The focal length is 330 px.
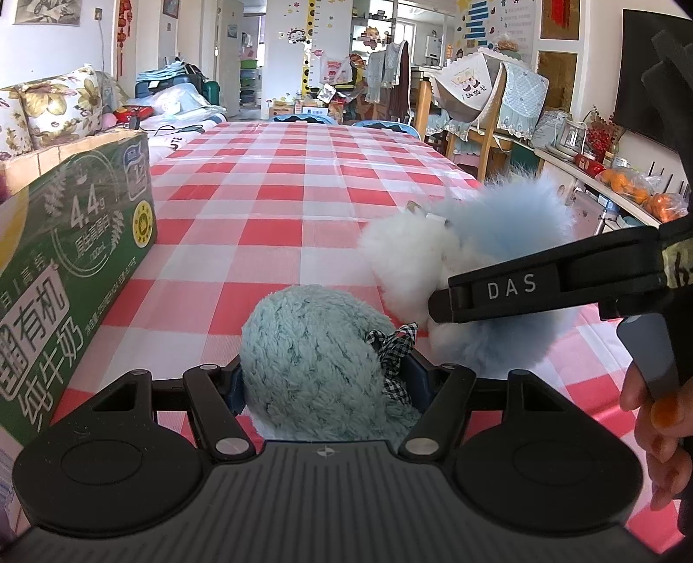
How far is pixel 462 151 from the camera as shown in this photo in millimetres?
2015

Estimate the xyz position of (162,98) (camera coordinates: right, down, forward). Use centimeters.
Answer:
(-99.0, -99.2, 133.6)

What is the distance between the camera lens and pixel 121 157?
16.4 cm

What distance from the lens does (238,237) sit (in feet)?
0.873

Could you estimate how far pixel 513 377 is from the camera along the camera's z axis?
0.088 m

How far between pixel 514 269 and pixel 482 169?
6.201 feet

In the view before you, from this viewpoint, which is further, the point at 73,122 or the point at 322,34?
the point at 322,34

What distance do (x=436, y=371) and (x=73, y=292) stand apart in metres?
0.179

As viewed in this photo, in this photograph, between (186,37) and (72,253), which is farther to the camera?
(186,37)

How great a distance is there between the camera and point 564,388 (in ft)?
0.523

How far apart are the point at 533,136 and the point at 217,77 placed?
3826 millimetres

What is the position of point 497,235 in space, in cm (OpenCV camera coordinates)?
(6.6, -2.0, 13.0)

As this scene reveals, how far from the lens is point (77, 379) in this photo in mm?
124

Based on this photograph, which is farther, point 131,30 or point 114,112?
point 131,30

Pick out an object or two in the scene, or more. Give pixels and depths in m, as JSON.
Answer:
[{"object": "teal fuzzy plush ball", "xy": [312, 346], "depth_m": 0.108}, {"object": "fluffy toy", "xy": [478, 254], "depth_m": 0.137}, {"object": "green milk carton box", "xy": [73, 267], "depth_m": 0.126}, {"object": "red-checked table", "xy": [304, 184], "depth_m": 0.389}]

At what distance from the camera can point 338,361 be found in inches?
4.18

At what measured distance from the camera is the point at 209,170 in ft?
1.366

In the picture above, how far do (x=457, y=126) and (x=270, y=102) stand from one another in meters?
2.769
